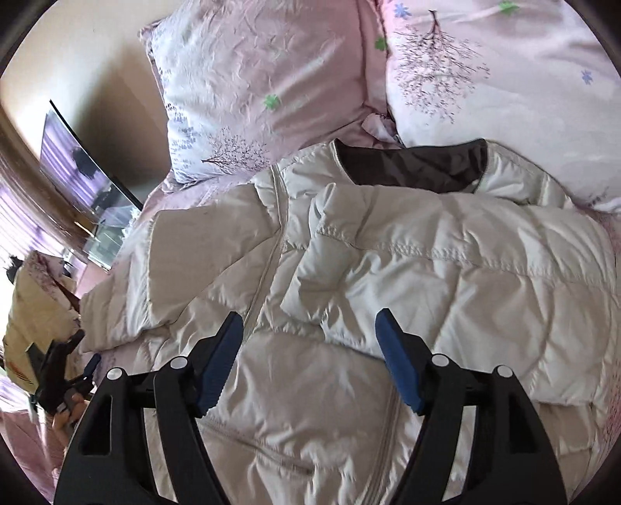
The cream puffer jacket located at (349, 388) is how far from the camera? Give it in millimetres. About 153 mm.
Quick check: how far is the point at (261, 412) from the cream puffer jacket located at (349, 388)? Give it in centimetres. About 6.7 cm.
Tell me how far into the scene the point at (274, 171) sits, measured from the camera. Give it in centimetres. About 31.8 cm.
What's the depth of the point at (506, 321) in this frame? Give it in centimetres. About 12.5 cm.
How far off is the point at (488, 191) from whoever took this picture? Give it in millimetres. About 204 mm.
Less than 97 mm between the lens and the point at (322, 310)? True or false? False.
